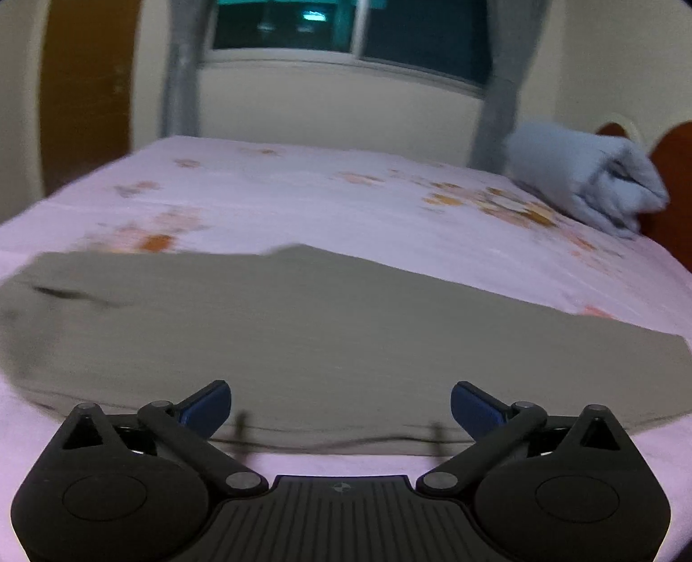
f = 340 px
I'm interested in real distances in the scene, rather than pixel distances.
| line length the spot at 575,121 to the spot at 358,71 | 1.24 metres |
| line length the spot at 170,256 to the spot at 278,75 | 1.57 metres |
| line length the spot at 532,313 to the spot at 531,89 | 1.92 metres |
